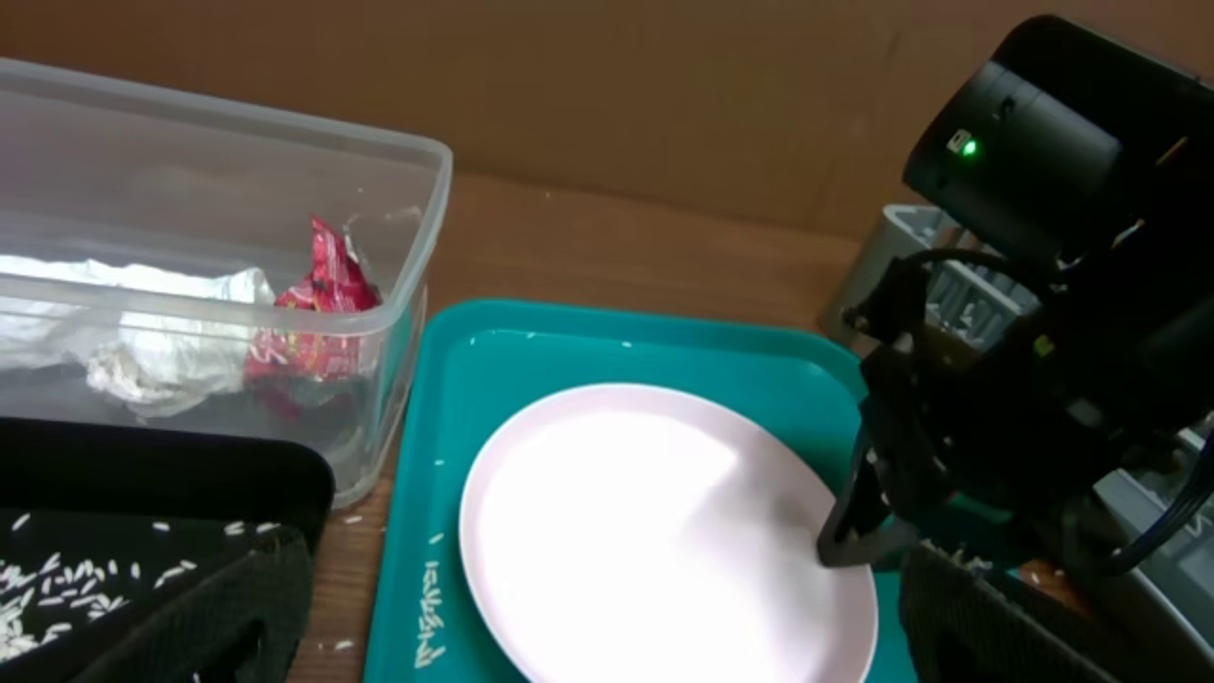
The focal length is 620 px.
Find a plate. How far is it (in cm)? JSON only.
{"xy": [647, 509], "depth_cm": 30.0}
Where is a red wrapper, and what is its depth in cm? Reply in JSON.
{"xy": [306, 359], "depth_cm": 22.7}
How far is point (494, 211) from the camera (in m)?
0.537
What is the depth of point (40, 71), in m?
0.315
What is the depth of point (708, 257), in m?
0.556
